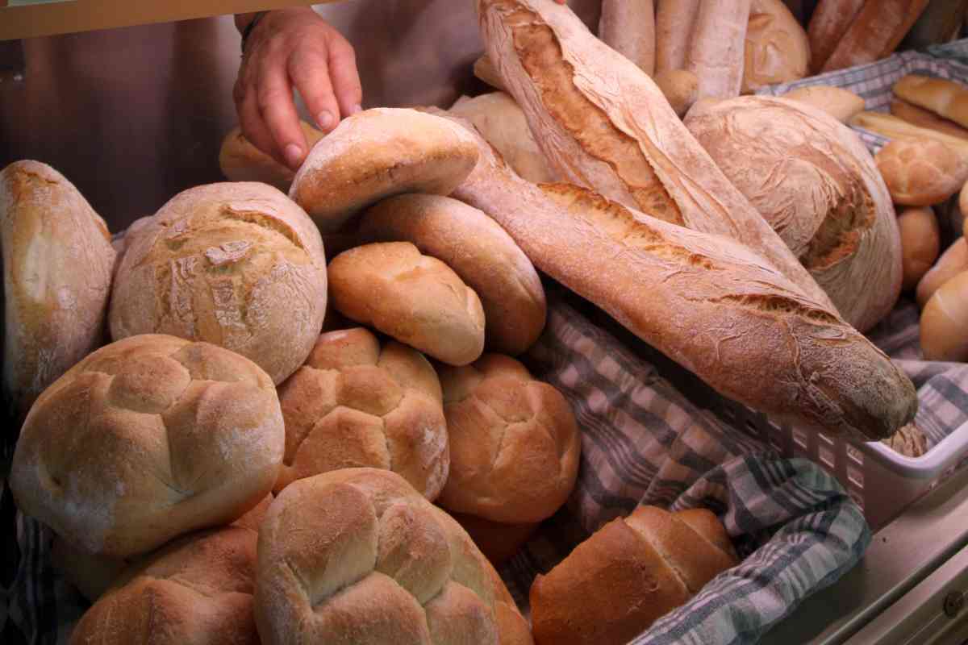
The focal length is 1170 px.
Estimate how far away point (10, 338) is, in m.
0.743
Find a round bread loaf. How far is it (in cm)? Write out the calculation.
Position in the image: (149, 445)
Endpoints: (11, 488), (277, 404)
Apparent size = √((277 - 11)² + (488 - 404)²) = 279 px
Actual size ≈ 15.7 cm
Depth = focal length × actual size / apparent size = 1170 × 15.7 / 279 = 65.8 cm
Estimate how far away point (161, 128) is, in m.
1.070
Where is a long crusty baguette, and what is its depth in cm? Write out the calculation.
Position in the image: (701, 303)
Endpoints: (473, 175), (910, 418)
Apparent size = √((910 - 473)² + (418 - 175)²) = 500 px
Actual size ≈ 34.4 cm
Depth = focal length × actual size / apparent size = 1170 × 34.4 / 500 = 80.5 cm
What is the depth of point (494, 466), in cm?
83.5
